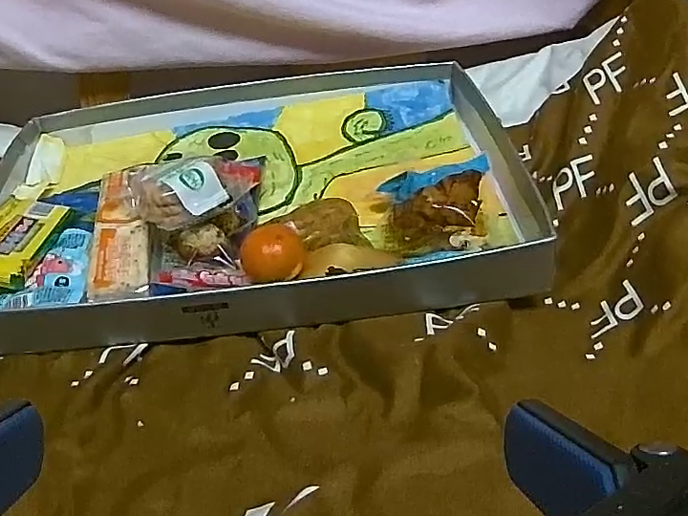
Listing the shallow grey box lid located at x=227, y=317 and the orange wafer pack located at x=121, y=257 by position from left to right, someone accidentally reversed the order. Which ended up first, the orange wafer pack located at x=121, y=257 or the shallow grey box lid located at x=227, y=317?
The shallow grey box lid.
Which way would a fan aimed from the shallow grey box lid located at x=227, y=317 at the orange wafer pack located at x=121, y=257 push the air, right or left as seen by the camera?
Left.
